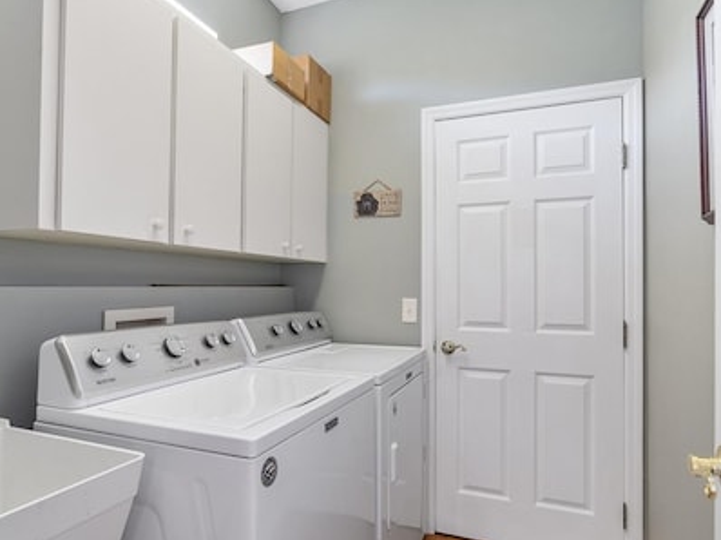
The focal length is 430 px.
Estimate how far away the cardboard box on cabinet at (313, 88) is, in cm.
233.1
